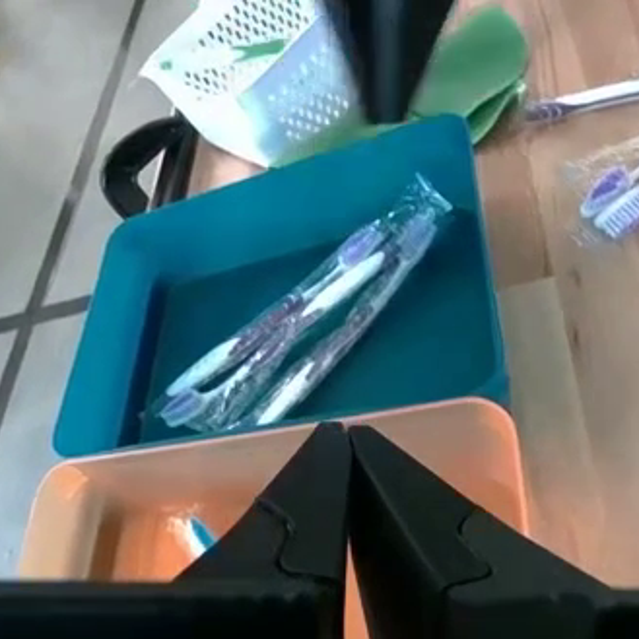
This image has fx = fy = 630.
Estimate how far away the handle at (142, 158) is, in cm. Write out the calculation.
Real span ≈ 9.7 cm
Edge pixels: (111, 207), (169, 117)
Apparent span = √((169 − 111)² + (207 − 117)²) = 107 px
Distance from the camera = focal length × real span ÷ apparent span = 630 × 9.7 ÷ 107 = 57.1 cm
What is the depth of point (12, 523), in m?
1.759
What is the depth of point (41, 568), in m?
0.345
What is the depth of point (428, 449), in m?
0.289
